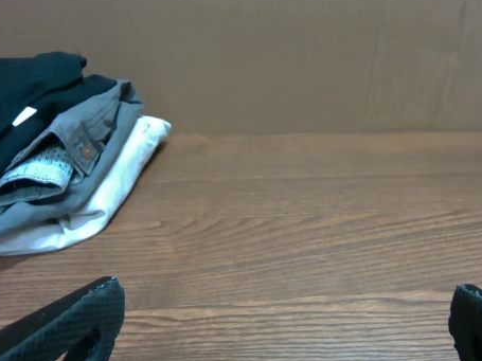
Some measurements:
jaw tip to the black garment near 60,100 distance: 39.0 centimetres.
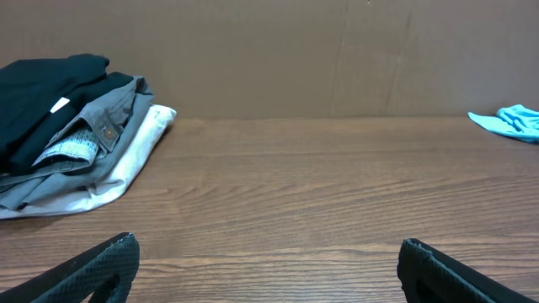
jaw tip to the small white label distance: 37.3 centimetres.
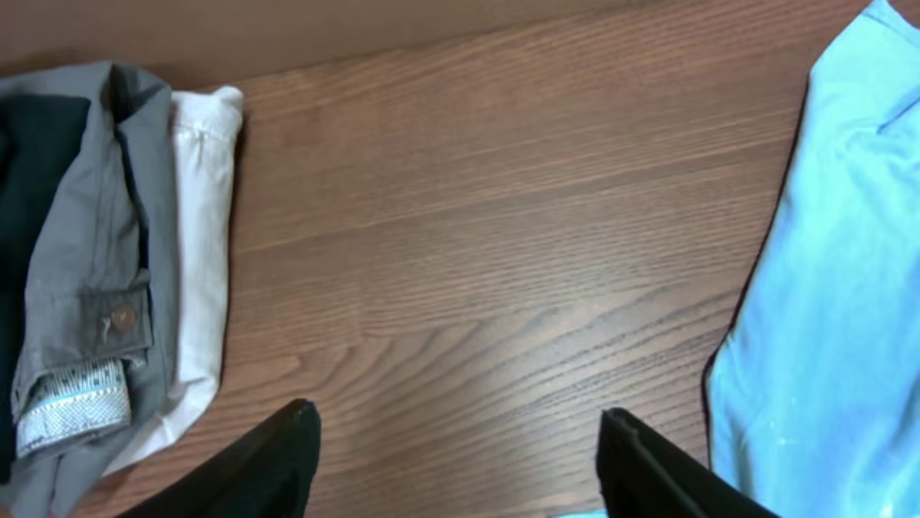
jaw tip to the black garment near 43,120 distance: 30.6 centimetres.
